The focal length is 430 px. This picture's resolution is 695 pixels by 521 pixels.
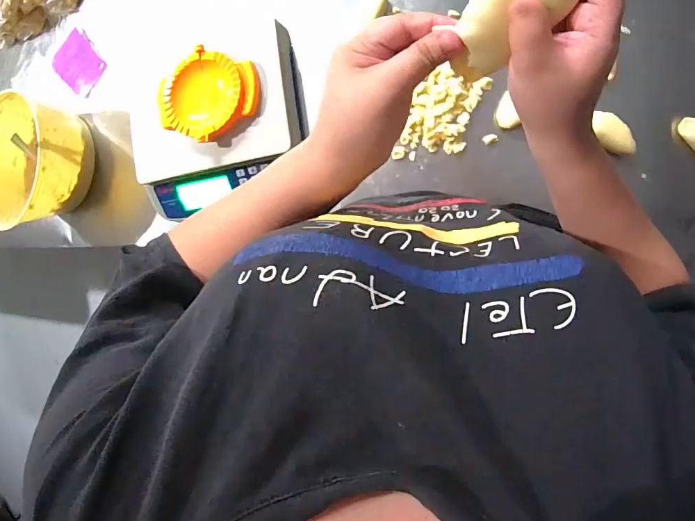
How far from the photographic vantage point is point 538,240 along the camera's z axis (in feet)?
0.720

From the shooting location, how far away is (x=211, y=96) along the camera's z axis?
17.20 inches

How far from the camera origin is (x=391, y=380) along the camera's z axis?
0.173m

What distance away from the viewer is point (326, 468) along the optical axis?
152 mm

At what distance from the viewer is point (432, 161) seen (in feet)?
1.654

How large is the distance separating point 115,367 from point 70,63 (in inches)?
23.04

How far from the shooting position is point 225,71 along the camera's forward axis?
0.433 meters

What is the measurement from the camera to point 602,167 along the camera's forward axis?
22.5 centimetres

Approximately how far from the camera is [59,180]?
1.590 ft

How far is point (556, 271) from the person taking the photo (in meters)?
0.194

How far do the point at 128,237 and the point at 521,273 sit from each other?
2.112ft

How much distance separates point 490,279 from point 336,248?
0.079m

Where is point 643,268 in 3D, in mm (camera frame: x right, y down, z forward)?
(213, 12, 255)

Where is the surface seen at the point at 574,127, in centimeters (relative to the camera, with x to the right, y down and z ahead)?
(12.7, -7.3, 20.7)

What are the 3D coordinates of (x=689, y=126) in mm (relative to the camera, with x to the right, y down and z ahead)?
(478, -175, 433)
